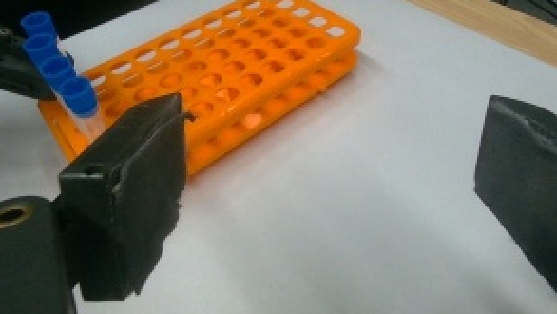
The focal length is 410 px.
(1) Would you say the orange rack or the blue cap near (76, 92) is farther from the camera? Return JSON.
Solution: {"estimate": "orange rack"}
(2) what's the real distance the blue cap near (76, 92) to the orange rack near (259, 56)
Give it in inches. A rough figure will do. Return JSON.
Solution: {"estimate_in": 6}
